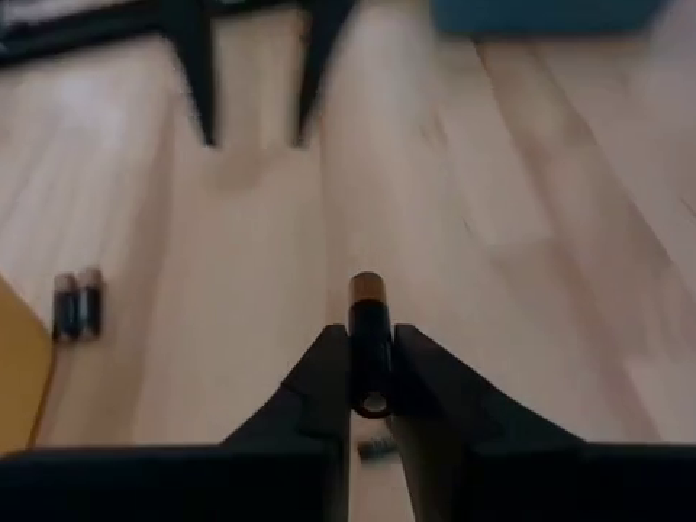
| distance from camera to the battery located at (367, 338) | 0.096 m. |
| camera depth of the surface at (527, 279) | 0.263 m. |
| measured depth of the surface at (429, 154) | 0.333 m. |
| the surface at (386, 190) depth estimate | 0.319 m. |
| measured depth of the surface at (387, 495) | 0.207 m. |
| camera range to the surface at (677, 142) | 0.306 m. |
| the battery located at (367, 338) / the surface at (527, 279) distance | 0.191 m. |
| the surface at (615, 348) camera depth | 0.233 m. |
